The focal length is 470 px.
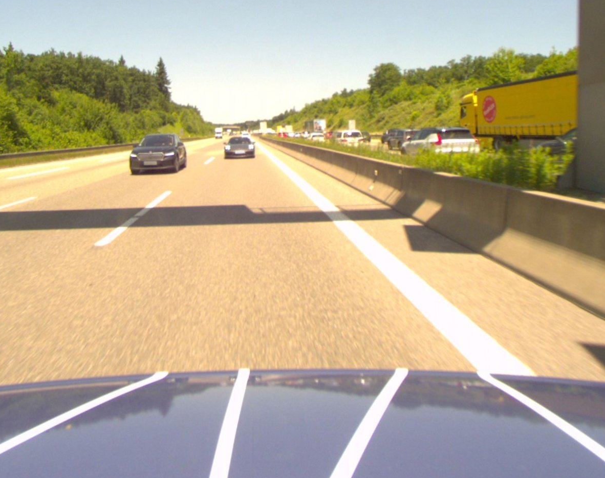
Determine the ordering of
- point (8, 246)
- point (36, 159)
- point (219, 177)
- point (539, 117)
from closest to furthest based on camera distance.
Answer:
point (8, 246) → point (219, 177) → point (539, 117) → point (36, 159)

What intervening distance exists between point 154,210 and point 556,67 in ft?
159

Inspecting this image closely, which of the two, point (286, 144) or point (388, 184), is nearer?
point (388, 184)

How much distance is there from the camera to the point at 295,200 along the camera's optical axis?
1095 cm

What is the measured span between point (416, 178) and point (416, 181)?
0.28 feet

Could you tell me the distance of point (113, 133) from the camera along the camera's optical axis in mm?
55369

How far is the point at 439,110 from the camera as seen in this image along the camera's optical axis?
208 ft

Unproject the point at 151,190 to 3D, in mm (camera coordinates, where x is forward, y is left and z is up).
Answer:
(13403, 4523, 1404)

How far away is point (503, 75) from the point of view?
57.9 metres

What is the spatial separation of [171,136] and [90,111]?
42.9 metres

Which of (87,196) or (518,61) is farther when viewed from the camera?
(518,61)

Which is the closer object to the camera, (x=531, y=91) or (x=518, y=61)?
(x=531, y=91)

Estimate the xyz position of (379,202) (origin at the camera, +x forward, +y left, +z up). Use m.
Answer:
(9.94, -1.51, 0.81)

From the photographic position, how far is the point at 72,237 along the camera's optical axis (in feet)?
24.9

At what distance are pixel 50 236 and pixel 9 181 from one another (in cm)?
1192

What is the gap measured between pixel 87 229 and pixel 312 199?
203 inches

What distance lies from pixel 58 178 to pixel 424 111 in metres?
65.4

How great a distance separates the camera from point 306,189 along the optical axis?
12.9 meters

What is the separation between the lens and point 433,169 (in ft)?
32.3

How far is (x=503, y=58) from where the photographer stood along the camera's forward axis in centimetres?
5762

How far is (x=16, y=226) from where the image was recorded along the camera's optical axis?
8.49 meters

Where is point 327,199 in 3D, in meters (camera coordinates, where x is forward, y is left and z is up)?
(11.13, -0.52, 0.96)

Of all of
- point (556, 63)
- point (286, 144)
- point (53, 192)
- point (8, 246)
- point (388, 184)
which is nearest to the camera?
point (8, 246)
